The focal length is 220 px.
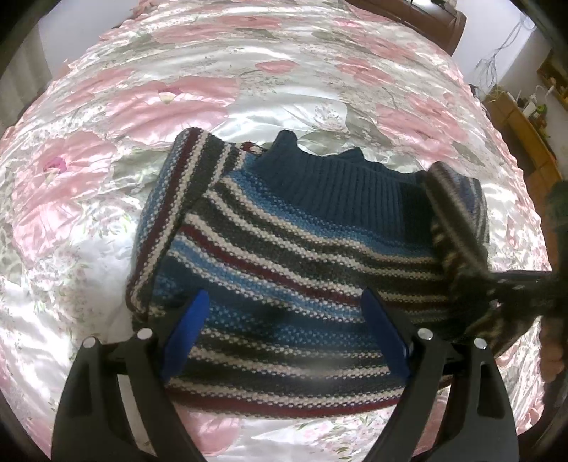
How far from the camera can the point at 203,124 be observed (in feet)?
0.730

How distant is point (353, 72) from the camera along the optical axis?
1.271ft

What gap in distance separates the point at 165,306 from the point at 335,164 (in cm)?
21.6

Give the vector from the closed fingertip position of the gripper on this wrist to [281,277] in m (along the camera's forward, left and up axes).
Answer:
(0.036, 0.003, 0.001)

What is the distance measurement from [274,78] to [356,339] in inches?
15.13

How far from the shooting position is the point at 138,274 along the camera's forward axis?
0.422ft

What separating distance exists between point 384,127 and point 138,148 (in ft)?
1.220

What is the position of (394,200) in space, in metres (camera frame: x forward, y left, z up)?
(0.227, -0.126, 0.038)

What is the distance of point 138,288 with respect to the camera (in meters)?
0.122

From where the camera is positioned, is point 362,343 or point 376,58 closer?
point 362,343

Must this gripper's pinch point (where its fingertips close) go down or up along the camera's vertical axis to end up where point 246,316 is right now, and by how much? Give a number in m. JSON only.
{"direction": "down", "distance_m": 0.024}

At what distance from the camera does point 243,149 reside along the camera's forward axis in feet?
0.719

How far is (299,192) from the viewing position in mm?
205

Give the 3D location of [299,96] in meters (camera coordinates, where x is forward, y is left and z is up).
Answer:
(0.287, -0.021, 0.210)

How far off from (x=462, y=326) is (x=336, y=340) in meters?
0.167

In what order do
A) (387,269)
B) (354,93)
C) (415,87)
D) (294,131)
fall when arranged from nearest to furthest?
(387,269) < (294,131) < (354,93) < (415,87)

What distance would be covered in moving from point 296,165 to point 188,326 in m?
0.181

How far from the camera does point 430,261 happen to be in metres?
0.200

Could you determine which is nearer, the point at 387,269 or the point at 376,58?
the point at 387,269

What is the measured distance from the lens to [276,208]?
0.191m

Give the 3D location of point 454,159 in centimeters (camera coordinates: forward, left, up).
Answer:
(33.7, -35.6, 15.8)

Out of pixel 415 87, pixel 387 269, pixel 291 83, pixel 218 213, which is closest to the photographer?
pixel 218 213

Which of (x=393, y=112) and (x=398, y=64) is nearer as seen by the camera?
(x=393, y=112)

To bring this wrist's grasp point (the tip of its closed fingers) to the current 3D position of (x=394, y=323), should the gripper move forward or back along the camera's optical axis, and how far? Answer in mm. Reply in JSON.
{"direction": "back", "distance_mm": 51}

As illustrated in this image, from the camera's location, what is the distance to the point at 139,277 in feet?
0.419

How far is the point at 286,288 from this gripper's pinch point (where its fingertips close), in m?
0.034

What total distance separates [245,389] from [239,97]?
0.332m
